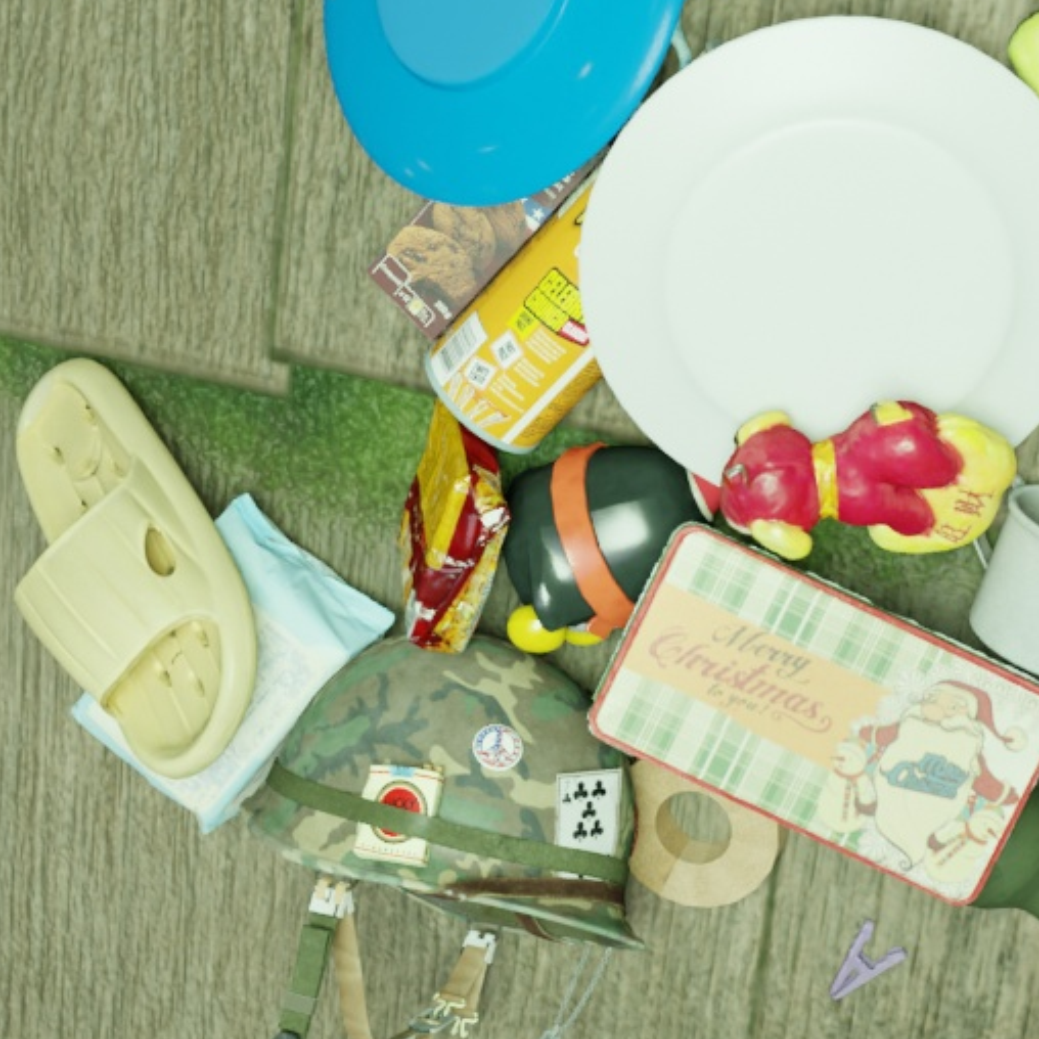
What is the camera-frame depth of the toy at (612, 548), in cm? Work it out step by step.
Edges: (593, 443), (593, 644)
True span parallel to the image plane ~ 10.2 cm
Apparent span = 644 - 443 = 201 px
Focal length ~ 1880 px
Distance = focal length * true span / apparent span = 1880 * 10.2 / 201 = 95.4 cm
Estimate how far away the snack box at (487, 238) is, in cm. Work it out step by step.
Edges: (599, 154), (424, 336)
True span parallel to the image plane ~ 12.9 cm
Apparent span = sqrt((599 - 424)**2 + (336 - 154)**2) = 252 px
Distance = focal length * true span / apparent span = 1880 * 12.9 / 252 = 96.2 cm
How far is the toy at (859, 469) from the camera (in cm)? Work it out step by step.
Edges: (699, 488), (1016, 475)
True span parallel to the image plane ~ 14.7 cm
Apparent span = sqrt((1016 - 699)**2 + (488 - 475)**2) = 317 px
Distance = focal length * true span / apparent span = 1880 * 14.7 / 317 = 87.2 cm
